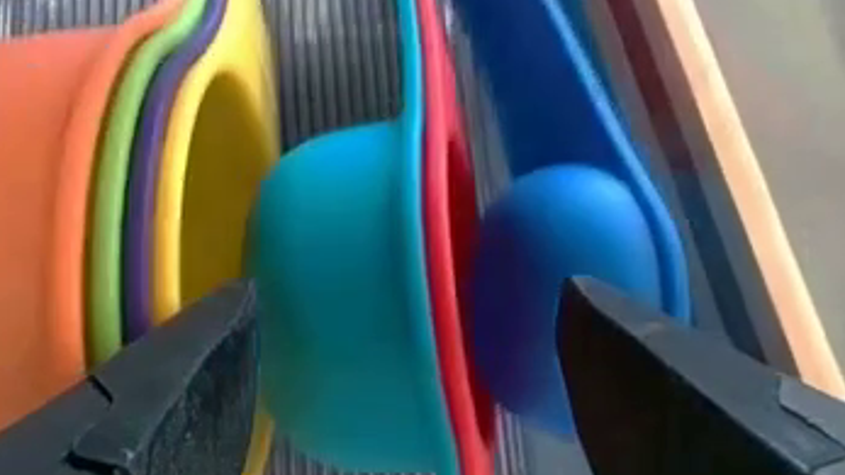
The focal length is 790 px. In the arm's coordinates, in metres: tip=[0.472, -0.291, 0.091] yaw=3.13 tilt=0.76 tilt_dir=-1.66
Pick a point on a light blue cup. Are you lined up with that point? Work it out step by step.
Light blue cup: pixel (349, 361)
Where the gripper would land if lowered vertically: (433, 319)
Offset right in the picture ≈ -0.011 m
Offset up in the picture ≈ -0.005 m
Picture right, in the arm's axes = (cos(yaw), sin(yaw)) = (cos(3.13), sin(3.13)) = (-1.000, 0.012)
Picture up, in the arm's axes = (-sin(yaw), cos(yaw)) = (-0.012, -1.000)
Move = offset right × picture right + offset up × picture up = -0.011 × (-1.000, 0.012) + (-0.005) × (-0.012, -1.000) = (0.011, 0.005) m
New position = tip + move = (0.472, -0.291) + (0.011, 0.005) = (0.483, -0.286) m
Distance to move = √(0.011² + 0.005²) = 0.012 m
Lined up (within 0.02 m)? 0.012 < 0.02, so yes
